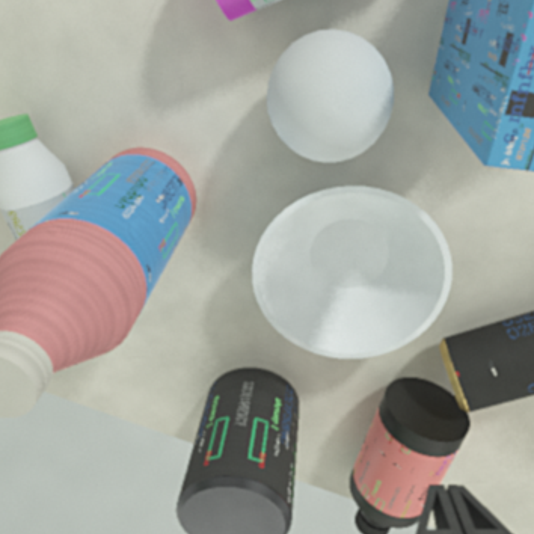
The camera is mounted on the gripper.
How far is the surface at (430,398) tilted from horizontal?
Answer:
90°
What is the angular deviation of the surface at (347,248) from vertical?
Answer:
90°
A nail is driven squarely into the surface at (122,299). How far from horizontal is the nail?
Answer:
27°
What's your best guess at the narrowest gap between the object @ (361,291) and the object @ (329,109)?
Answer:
15 mm
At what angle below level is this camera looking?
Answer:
60°
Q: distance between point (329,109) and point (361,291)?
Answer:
149 mm
